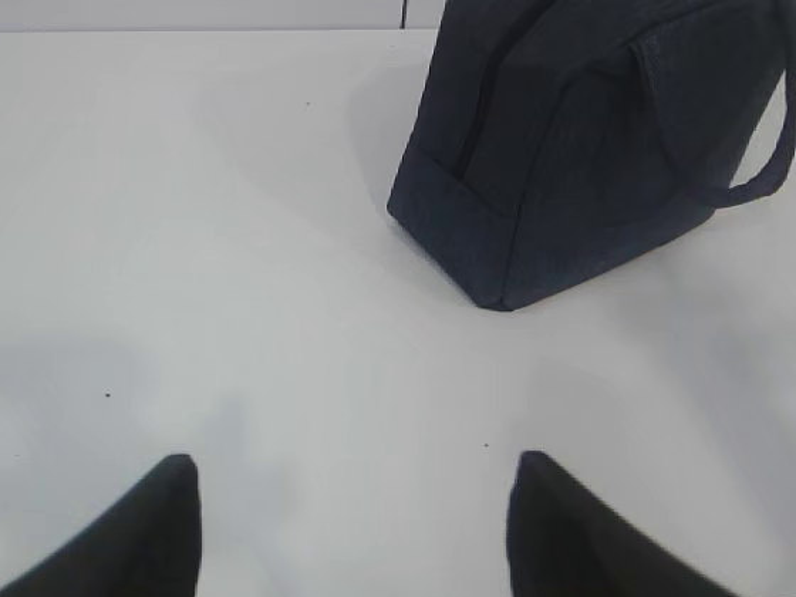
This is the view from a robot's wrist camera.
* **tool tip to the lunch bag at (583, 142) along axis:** 0.29 m
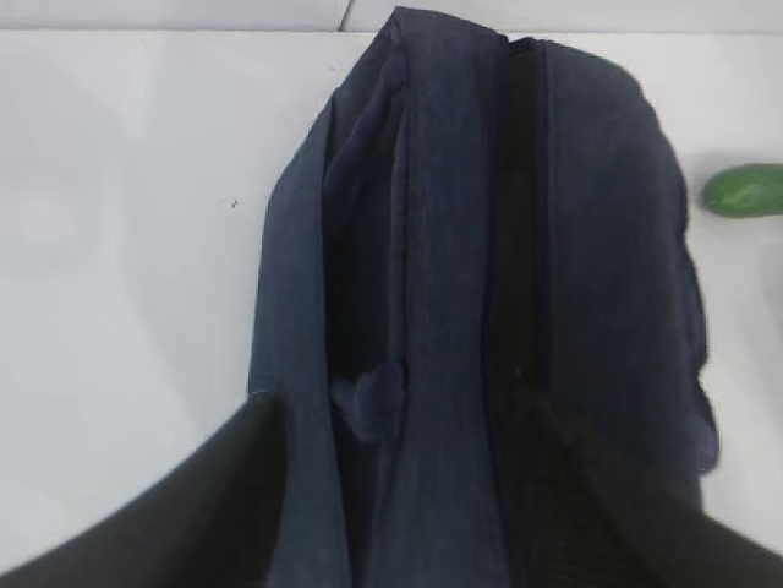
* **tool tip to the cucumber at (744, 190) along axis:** 0.33 m
